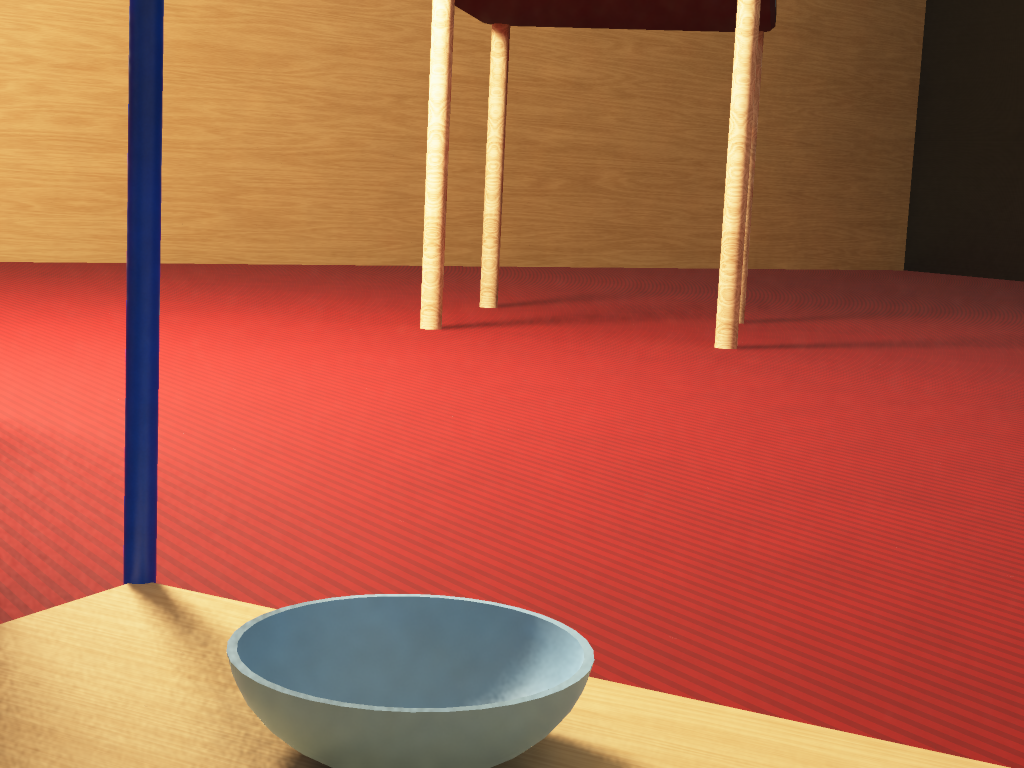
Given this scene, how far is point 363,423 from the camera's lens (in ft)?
3.63

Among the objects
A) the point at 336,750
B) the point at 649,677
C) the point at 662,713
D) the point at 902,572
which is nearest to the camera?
the point at 336,750

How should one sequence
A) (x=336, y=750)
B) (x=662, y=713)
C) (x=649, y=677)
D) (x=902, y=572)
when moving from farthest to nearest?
(x=902, y=572), (x=649, y=677), (x=662, y=713), (x=336, y=750)

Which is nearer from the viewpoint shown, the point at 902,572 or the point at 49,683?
the point at 49,683

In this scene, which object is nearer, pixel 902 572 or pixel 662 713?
pixel 662 713

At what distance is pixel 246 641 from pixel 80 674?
0.09 meters

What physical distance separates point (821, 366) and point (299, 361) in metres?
0.60

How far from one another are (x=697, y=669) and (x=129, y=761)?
0.784ft

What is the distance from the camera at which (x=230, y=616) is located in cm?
55.8

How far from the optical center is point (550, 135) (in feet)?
11.20

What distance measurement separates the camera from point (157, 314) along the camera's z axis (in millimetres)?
585

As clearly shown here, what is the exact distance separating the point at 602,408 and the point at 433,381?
19.6cm

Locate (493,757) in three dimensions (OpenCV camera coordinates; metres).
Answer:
(-0.005, 0.104, 0.396)

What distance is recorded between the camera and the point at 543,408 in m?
1.23

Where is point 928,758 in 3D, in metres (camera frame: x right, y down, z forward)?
(0.130, 0.117, 0.447)

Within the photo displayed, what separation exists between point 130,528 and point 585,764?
249 millimetres

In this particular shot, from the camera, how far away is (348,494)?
85.4cm

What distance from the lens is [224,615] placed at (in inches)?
21.99

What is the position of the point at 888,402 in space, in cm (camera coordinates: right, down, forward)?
(35.9, 1.8, 136.4)

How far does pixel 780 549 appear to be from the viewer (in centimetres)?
76.9

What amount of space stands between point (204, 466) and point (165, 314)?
1.00 metres

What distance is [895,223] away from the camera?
414.9cm
